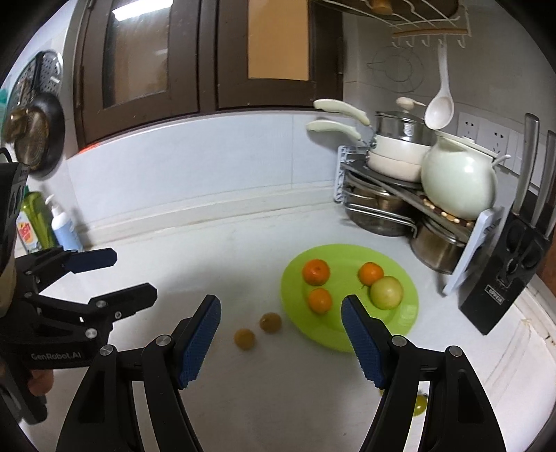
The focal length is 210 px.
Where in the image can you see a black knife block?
[503, 271]

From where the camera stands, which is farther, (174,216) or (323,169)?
(323,169)

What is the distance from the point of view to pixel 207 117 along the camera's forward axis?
16.02 inches

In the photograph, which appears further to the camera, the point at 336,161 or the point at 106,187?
the point at 336,161

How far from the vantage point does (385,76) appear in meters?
0.385

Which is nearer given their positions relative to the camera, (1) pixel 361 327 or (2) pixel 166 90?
(1) pixel 361 327

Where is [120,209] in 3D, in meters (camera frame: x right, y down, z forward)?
(-0.405, -0.075, 0.426)

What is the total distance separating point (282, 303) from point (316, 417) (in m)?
0.159

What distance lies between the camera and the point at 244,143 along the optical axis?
1.491 ft

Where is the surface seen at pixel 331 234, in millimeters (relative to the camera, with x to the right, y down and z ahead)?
(111, -10, 467)

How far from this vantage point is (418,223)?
38.0 cm

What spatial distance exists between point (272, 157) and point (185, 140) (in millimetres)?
211

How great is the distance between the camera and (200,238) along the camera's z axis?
0.450 meters

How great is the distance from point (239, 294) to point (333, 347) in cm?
16.4

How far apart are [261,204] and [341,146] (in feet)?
0.824

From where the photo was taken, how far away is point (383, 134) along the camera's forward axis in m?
0.392

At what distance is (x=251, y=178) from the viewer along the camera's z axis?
50.8 cm

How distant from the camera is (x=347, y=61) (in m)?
0.429

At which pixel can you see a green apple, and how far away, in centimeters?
(386, 292), 26.6 centimeters

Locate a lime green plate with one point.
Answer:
(406, 313)
